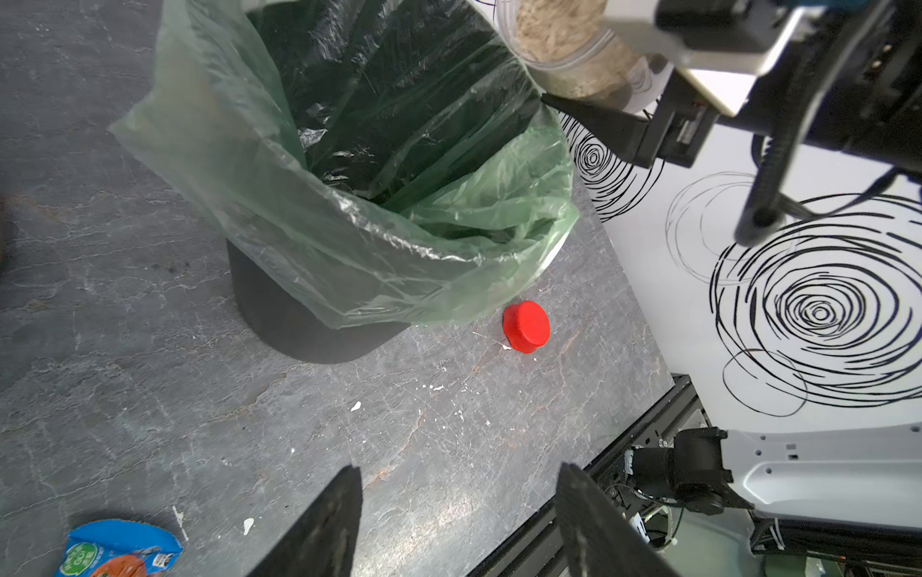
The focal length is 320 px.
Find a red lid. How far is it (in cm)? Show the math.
Position in the image: (526, 325)
Edges: (506, 336), (547, 316)
Size in pixels = √((547 - 506)² + (336 - 316)²) = 46 px
Actual size ≈ 7.0 cm
Distance from the camera = focal length · actual size / size in pixels = 320 · 7.0 / 46 = 48.7 cm
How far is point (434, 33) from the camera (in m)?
0.226
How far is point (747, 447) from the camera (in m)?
0.381
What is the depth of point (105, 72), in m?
0.312
